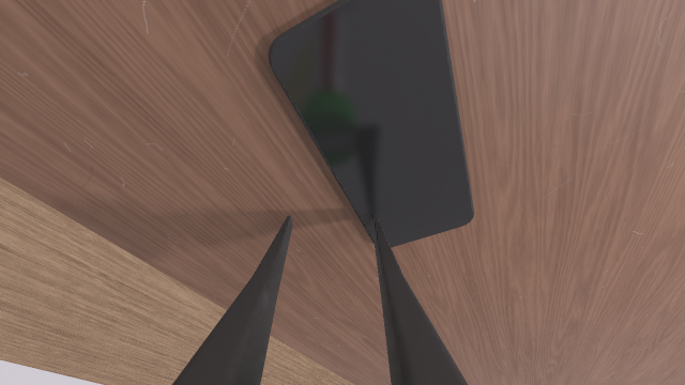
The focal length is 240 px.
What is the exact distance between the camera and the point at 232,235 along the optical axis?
7.62 inches

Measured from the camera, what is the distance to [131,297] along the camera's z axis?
1864 mm

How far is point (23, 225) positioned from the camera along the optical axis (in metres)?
1.36

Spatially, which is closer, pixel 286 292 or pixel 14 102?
pixel 14 102

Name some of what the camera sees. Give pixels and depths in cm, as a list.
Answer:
- phone (382, 111): 12.6 cm

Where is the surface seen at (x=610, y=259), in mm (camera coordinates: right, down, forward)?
(253, 63, 230)

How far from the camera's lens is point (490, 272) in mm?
237

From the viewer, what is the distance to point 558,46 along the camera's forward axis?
0.12 m

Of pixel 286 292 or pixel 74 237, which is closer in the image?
pixel 286 292

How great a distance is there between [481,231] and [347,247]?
111 millimetres

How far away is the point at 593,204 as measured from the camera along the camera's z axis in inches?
7.25

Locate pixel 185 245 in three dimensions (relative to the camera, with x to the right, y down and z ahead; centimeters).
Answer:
(-12.8, 4.3, 19.9)

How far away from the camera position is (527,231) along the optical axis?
20.1 cm

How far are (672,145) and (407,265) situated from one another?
0.19m

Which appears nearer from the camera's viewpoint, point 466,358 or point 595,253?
point 595,253

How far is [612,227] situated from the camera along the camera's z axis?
20.1 centimetres

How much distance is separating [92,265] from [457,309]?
2243mm

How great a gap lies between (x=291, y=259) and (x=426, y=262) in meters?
0.12
